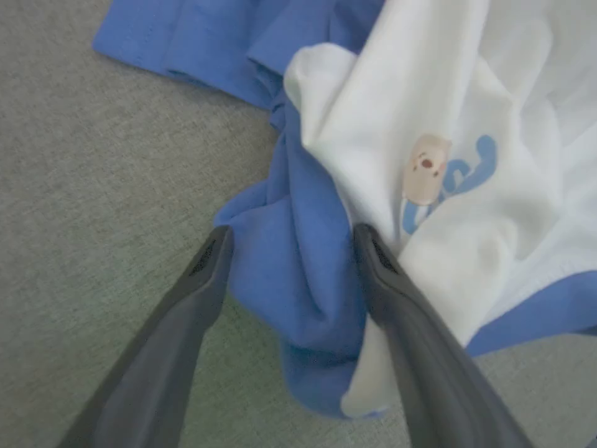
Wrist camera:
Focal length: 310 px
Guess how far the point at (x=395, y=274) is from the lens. 8.8 centimetres.
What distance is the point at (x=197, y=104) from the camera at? 12.5 centimetres.
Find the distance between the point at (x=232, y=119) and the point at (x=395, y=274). 9.0 centimetres.
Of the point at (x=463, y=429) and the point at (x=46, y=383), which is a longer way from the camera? The point at (x=46, y=383).
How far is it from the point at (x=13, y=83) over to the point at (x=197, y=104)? 7.0 centimetres.
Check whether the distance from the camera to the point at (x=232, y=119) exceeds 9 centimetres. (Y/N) Y.
